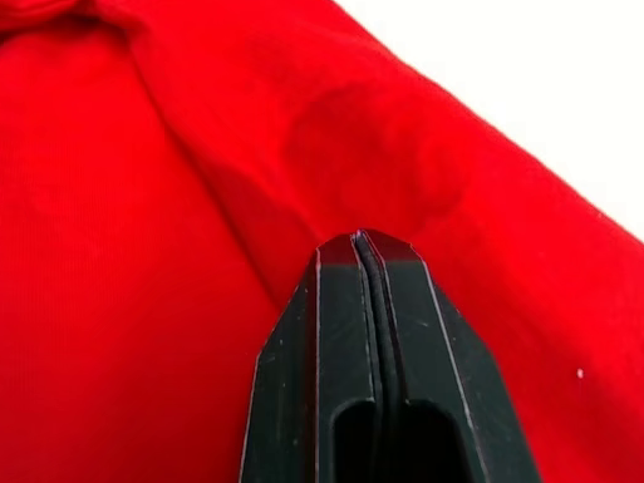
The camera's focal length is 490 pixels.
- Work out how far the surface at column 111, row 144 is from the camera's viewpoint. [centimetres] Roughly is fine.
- about 13cm
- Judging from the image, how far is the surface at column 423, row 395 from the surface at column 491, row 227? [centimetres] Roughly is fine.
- about 4cm
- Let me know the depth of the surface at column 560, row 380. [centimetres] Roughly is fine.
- about 8cm
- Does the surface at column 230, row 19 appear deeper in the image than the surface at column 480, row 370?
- yep
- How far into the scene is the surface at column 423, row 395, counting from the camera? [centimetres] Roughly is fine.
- about 6cm
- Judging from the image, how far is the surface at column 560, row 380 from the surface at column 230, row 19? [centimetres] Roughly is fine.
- about 11cm
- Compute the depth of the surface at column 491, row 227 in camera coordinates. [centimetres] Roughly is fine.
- about 9cm
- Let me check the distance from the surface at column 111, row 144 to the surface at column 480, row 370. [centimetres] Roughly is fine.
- about 11cm
